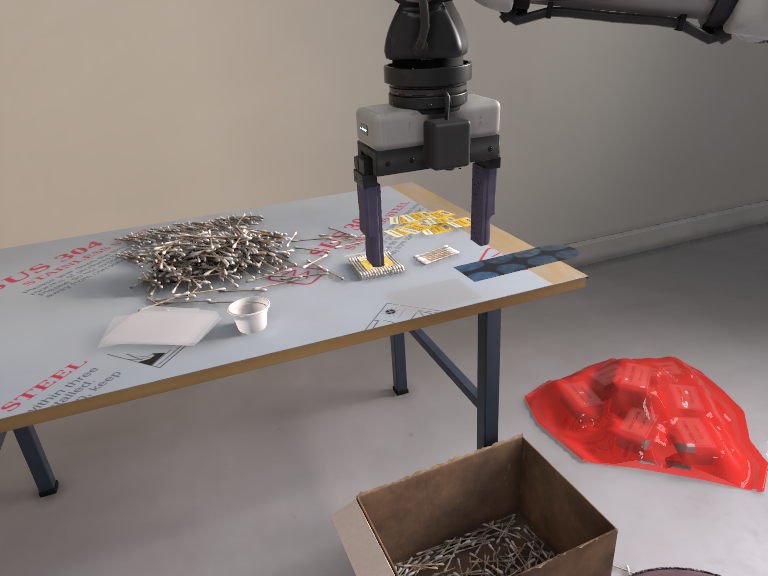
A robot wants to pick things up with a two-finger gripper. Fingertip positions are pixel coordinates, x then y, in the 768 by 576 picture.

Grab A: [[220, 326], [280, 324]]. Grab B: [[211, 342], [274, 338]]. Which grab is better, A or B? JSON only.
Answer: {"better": "A", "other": "misses"}

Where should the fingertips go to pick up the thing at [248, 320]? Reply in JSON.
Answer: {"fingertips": [[222, 327], [280, 316]]}

